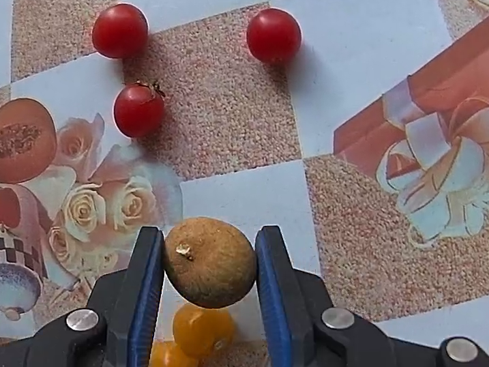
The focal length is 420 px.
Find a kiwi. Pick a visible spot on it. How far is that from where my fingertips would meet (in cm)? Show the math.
Where the fingertips would meet: at (210, 250), depth ≈ 12.9 cm
Kiwi: at (208, 255), depth ≈ 10.9 cm
Forward = object depth − fingertip depth = 10.9 − 12.9 = -2.0 cm
Right of the fingertips ≈ -0.1 cm
Down from the fingertips ≈ -0.4 cm
Total distance = √(forward² + right² + down²) = √((-2.0)² + (-0.1)² + (-0.4)²) = 2.0 cm
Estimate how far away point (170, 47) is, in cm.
17.0
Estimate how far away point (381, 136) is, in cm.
13.9
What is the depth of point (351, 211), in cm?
13.9
